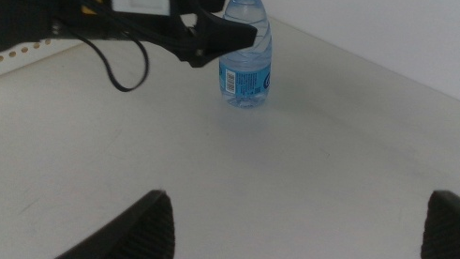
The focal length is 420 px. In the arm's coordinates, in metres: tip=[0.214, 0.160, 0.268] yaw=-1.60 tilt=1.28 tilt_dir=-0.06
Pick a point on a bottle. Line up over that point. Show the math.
Bottle: at (244, 66)
Where the gripper would land: below the picture
Error right in the picture ≈ -0.035 m
Error up in the picture ≈ 0.346 m
Picture right, in the arm's axes = (cos(yaw), sin(yaw)) = (cos(-1.60), sin(-1.60)) = (-0.029, -1.000)
Picture up, in the arm's axes = (-sin(yaw), cos(yaw)) = (1.000, -0.029)
Move = error right × picture right + error up × picture up = -0.035 × (-0.029, -1.000) + 0.346 × (1.000, -0.029) = (0.347, 0.025) m
New position = tip + move = (0.214, 0.160) + (0.347, 0.025) = (0.561, 0.185) m
Length of the move = √(0.347² + 0.025²) = 0.348 m
Lined up before the move (within 0.02 m)? 0.348 ≥ 0.02, so no
